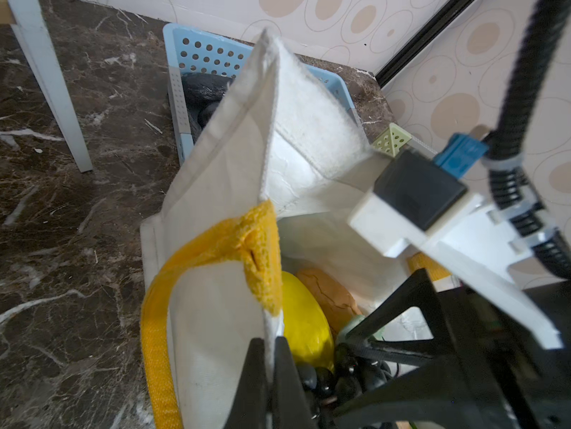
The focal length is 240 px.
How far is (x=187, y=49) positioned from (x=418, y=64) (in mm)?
664

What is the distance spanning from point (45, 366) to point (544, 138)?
86.6cm

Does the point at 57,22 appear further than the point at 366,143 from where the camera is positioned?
Yes

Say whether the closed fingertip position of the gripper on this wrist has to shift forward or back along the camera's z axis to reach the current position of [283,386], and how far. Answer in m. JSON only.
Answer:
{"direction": "back", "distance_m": 0.024}

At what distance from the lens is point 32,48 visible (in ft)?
0.410

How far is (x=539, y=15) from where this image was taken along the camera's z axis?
90mm

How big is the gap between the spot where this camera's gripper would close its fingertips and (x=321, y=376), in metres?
0.101

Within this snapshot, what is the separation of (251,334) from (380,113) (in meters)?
0.688

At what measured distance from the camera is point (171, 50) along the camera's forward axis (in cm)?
25.5

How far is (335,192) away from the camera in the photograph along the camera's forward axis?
154 mm

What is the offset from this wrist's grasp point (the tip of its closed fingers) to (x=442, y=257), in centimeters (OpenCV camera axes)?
(7.7, -3.3, 1.8)

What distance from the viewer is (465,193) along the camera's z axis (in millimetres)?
108

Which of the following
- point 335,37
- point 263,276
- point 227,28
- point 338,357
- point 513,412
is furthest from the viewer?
point 335,37

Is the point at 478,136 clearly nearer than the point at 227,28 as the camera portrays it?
Yes

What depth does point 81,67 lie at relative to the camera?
0.277m

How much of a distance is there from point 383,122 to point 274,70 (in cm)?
63.1

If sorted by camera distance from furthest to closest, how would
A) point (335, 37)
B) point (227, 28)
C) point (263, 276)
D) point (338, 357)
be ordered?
point (335, 37), point (227, 28), point (338, 357), point (263, 276)

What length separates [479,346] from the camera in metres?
0.108

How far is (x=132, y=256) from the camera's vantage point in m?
0.240

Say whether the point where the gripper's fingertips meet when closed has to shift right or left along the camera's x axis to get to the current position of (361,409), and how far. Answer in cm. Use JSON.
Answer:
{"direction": "right", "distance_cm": 4.8}

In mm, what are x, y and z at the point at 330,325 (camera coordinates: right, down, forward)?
(40, 94, 221)

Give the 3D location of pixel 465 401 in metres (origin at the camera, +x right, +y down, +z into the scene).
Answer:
(0.066, 0.065, 0.094)

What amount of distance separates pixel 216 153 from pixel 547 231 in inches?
6.06

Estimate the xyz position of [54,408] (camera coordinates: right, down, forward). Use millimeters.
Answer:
(-185, 145, 175)

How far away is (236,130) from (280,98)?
0.024m

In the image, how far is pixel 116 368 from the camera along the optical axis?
8.02 inches

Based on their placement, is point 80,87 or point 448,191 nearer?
point 448,191
